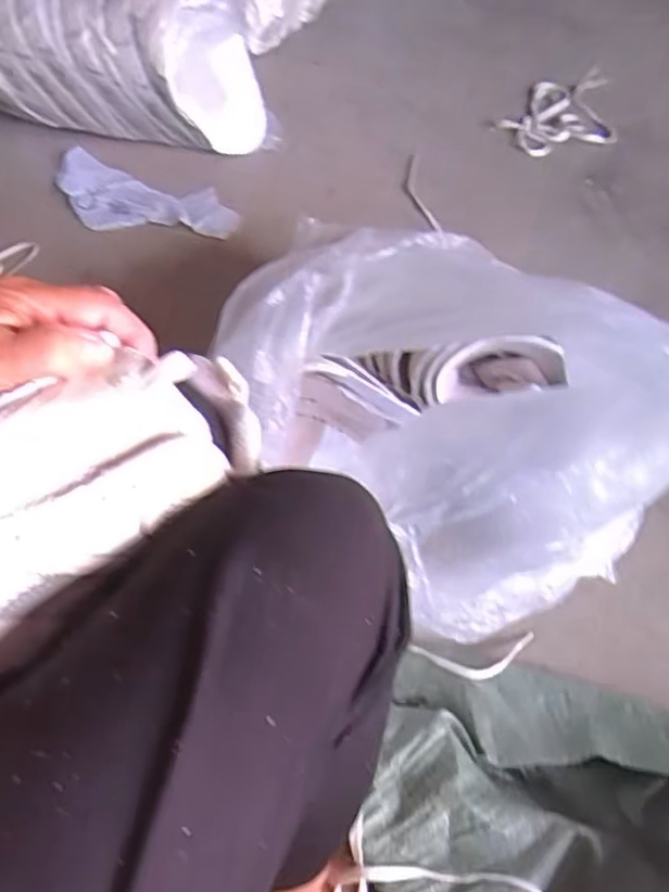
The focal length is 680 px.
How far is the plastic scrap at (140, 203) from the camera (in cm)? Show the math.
Edges: (55, 174), (235, 232)
Real size ≈ 28.1 cm
Size in the image = √((235 - 55)² + (232 - 174)²) = 189 px
Depth = focal length · real size / size in the image = 680 · 28.1 / 189 = 101.1 cm
